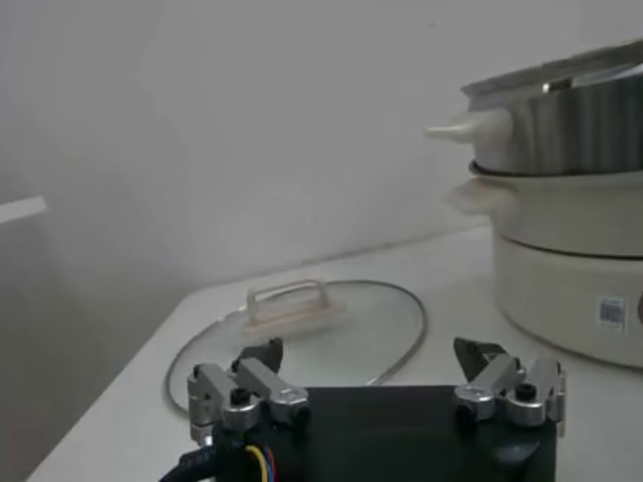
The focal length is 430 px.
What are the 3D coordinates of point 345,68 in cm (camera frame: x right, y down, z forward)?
(3.7, -26.2, 65.5)

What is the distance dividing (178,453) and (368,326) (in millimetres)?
214

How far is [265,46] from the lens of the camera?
648mm

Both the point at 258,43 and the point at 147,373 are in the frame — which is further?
the point at 258,43

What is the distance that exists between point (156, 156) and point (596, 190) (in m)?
0.618

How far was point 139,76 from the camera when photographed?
66.0 centimetres

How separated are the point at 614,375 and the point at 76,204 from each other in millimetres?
753

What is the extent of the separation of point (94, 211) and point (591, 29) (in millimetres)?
834

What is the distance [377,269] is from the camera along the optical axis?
0.633m

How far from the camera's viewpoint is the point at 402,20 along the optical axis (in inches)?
25.02

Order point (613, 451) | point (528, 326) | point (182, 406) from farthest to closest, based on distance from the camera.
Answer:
point (182, 406) > point (528, 326) > point (613, 451)

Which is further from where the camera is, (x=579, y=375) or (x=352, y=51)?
(x=352, y=51)

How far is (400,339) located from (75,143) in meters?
0.586

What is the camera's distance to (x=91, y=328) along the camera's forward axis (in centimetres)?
77.6

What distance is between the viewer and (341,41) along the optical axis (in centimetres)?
64.4

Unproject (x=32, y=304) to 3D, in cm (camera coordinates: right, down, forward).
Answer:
(-49.6, 10.9, 76.4)

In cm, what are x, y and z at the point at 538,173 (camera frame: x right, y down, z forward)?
(15.3, -4.7, 29.3)

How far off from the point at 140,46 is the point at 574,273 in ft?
2.123

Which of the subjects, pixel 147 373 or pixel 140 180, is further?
pixel 140 180

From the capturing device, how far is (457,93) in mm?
664

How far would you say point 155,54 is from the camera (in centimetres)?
65.1

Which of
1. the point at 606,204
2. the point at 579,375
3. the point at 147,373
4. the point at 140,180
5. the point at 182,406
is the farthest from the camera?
the point at 140,180

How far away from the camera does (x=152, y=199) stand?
0.712m
